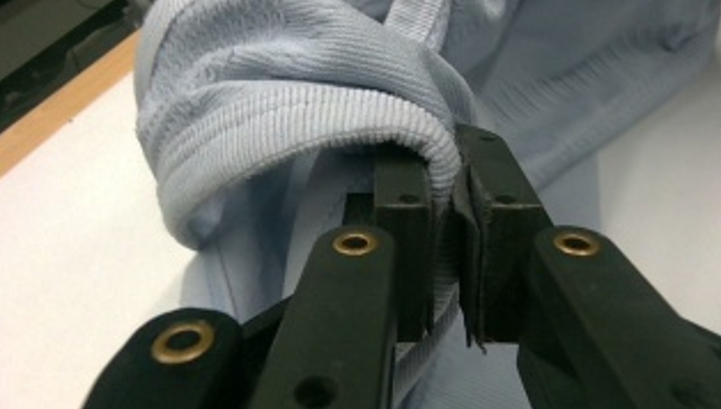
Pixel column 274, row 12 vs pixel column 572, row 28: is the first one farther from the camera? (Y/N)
N

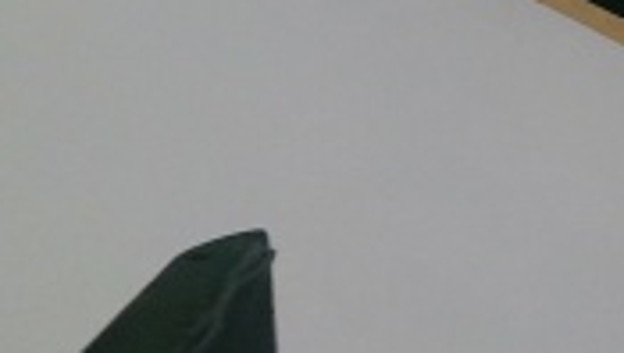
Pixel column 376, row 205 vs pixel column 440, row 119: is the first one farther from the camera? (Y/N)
N

